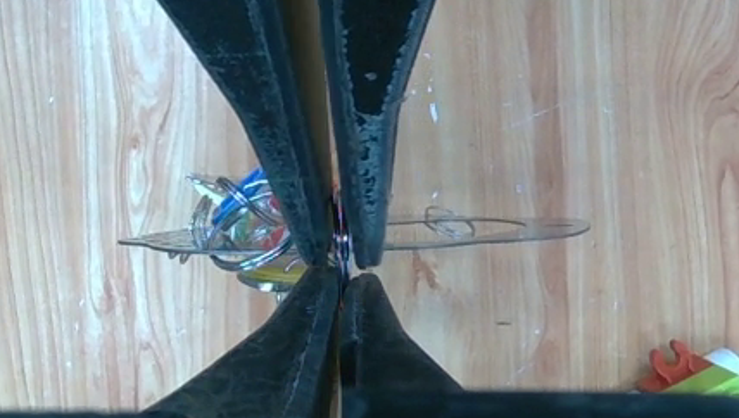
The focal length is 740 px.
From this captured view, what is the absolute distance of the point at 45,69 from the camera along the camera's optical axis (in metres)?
0.33

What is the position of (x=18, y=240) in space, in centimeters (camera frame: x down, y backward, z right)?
(1.4, -33.1, -15.7)

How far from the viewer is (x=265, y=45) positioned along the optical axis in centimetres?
9.3

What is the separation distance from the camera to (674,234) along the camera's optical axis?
361 mm

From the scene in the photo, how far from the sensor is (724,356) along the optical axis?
0.35 meters

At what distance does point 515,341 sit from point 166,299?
0.17 m

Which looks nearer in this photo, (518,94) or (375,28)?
(375,28)

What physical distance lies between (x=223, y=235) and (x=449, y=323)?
0.11 meters

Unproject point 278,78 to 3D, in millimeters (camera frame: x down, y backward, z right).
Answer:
(-17, -98, -12)

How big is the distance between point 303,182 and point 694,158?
29.9 centimetres

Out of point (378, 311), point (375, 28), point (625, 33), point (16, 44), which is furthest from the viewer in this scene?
point (625, 33)

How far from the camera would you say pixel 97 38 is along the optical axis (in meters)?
0.33

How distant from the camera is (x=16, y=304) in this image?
1.090 ft

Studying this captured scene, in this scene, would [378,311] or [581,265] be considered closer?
[378,311]

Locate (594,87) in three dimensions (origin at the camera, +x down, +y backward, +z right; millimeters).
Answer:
(-58, -353, 108)

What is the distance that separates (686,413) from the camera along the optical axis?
35 mm

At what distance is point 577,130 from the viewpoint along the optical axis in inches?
13.92

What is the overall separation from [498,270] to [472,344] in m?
0.04

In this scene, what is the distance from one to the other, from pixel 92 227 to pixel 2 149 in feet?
0.17

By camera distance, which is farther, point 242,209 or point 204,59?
point 242,209

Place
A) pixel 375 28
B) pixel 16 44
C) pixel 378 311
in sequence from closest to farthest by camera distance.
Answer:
pixel 375 28
pixel 378 311
pixel 16 44

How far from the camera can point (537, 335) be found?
0.36 meters

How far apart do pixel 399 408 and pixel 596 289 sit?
1.123 feet
